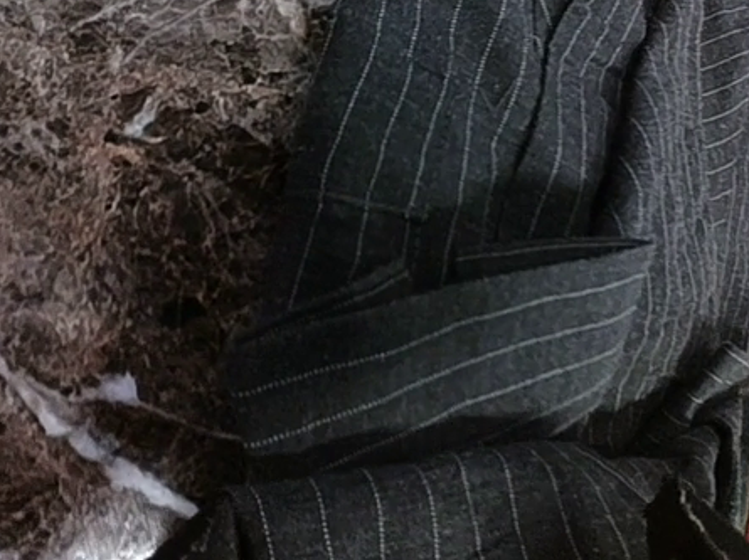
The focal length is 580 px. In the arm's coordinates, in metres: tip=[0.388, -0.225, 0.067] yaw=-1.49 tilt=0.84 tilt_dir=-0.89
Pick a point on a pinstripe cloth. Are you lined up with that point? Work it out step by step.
Pinstripe cloth: at (492, 348)
Where the gripper would land if lowered straight down: (390, 490)
Error right in the picture ≈ 0.035 m
Error up in the picture ≈ 0.023 m
Picture right, in the arm's axes = (cos(yaw), sin(yaw)) = (cos(-1.49), sin(-1.49)) = (0.081, -0.997)
Picture up, in the arm's axes = (-sin(yaw), cos(yaw)) = (0.997, 0.081)
Move = error right · picture right + error up · picture up = 0.035 · (0.081, -0.997) + 0.023 · (0.997, 0.081) = (0.026, -0.033) m
Target = tip + move = (0.388, -0.225) + (0.026, -0.033) = (0.414, -0.258) m
Length of the move = √(0.026² + (-0.033)²) = 0.042 m
Lined up (within 0.02 m)? 0.042 ≥ 0.02, so no
